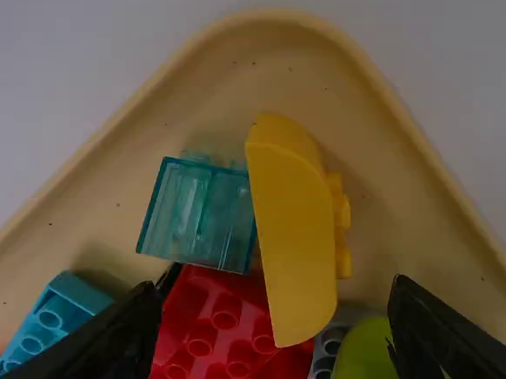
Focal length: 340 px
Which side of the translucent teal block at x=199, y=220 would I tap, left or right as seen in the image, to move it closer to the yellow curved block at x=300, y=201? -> left
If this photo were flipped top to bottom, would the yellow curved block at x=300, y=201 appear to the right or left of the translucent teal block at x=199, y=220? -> right
